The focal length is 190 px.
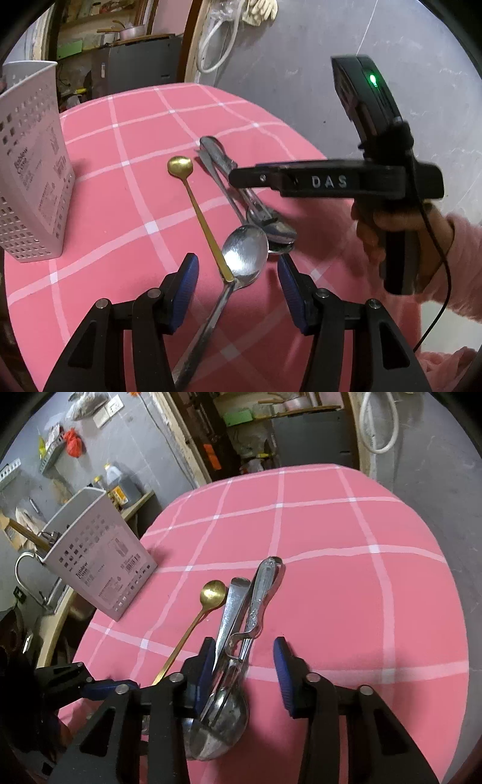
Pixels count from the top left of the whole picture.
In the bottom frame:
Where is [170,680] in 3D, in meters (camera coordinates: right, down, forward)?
(-0.033, 0.039, 0.074)

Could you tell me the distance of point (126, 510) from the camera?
62.8 centimetres

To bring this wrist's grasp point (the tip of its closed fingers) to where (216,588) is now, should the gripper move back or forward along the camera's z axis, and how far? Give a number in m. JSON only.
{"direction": "forward", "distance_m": 0.033}

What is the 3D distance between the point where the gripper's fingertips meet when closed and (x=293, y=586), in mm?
62

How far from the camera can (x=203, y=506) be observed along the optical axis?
0.980 ft

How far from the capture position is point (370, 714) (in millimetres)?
49

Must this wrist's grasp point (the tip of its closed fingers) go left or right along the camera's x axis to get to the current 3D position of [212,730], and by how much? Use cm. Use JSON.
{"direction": "left", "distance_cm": 1.9}

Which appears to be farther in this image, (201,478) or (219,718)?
(201,478)

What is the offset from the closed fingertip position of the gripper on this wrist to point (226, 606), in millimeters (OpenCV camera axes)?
(-13, -27, 14)

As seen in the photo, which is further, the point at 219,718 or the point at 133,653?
the point at 133,653

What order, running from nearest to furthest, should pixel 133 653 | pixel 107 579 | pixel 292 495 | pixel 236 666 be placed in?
pixel 236 666 < pixel 133 653 < pixel 107 579 < pixel 292 495

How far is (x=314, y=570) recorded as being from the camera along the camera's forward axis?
0.479 feet

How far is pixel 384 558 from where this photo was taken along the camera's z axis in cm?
11.9

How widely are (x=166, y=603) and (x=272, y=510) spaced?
0.177 meters

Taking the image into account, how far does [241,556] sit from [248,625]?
0.088 m

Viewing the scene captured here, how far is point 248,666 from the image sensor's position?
12.2 centimetres

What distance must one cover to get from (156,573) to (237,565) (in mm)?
124

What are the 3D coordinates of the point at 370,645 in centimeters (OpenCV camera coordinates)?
(8.2, 3.2, 9.4)

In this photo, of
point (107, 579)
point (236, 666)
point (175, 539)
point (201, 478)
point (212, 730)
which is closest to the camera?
point (212, 730)

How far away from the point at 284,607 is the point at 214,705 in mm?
86

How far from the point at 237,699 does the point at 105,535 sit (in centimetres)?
21.7

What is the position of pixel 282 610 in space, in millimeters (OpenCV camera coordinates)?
(30, 12, 137)

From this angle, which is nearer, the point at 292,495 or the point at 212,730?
the point at 212,730

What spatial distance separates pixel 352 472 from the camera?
8.45 inches

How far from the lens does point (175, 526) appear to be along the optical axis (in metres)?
0.301

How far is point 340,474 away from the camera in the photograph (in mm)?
218

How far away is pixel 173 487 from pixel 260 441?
1.320 meters
